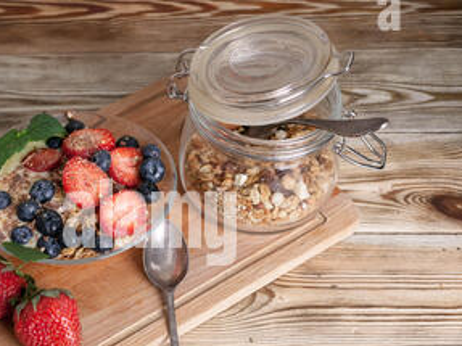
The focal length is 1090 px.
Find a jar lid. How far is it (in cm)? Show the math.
Location: (263, 71)
Edge pixels: (189, 87), (337, 55)
Size in pixels = √((337 − 189)² + (87 − 55)²) = 151 px
Actual size ≈ 9.7 cm
Distance = focal length × actual size ÷ size in pixels = 1090 × 9.7 ÷ 151 = 70.0 cm
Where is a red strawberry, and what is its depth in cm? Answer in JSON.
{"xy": [50, 329], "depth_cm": 66.6}
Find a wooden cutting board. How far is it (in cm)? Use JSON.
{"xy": [100, 290], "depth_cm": 71.5}
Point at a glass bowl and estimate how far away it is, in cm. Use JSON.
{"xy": [90, 123], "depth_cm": 77.9}
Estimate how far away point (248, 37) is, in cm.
71.8
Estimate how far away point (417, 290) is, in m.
0.73
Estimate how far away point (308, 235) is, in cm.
74.1
